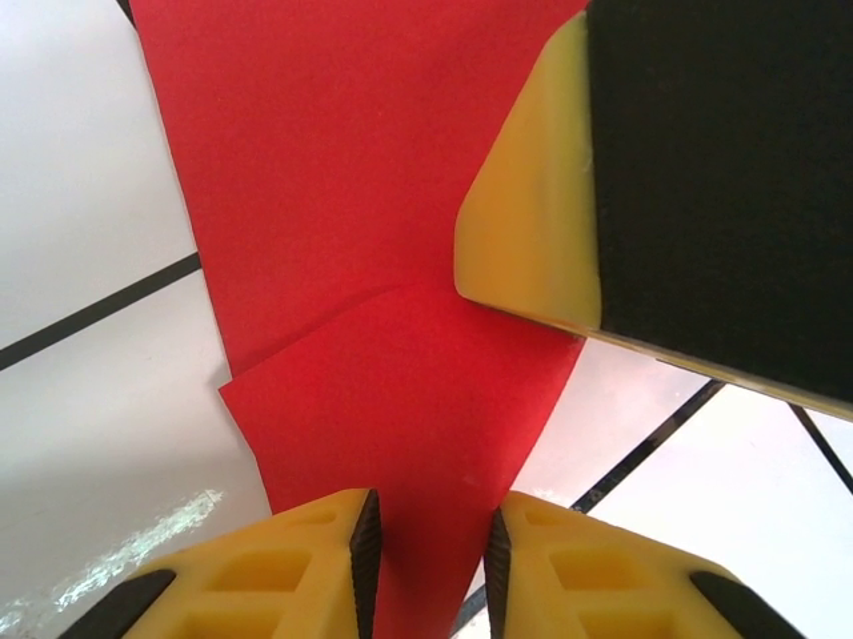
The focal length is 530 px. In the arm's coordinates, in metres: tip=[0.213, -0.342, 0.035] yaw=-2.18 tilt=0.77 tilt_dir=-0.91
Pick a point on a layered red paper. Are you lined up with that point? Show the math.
Layered red paper: pixel (333, 125)
Going straight down, the gripper lands at: (410, 508)
Error right in the picture ≈ -0.019 m
Error up in the picture ≈ 0.090 m
Picture right, in the arm's axes = (cos(yaw), sin(yaw)) = (cos(-2.18), sin(-2.18)) = (-0.572, -0.820)
Picture up, in the arm's axes = (-sin(yaw), cos(yaw)) = (0.820, -0.572)
Move = error right * picture right + error up * picture up = -0.019 * (-0.572, -0.820) + 0.090 * (0.820, -0.572) = (0.085, -0.036) m
New position = tip + move = (0.213, -0.342) + (0.085, -0.036) = (0.298, -0.378) m
Distance to move = sqrt(0.085^2 + (-0.036)^2) = 0.092 m
Lined up (within 0.02 m)? 0.092 >= 0.02, so no
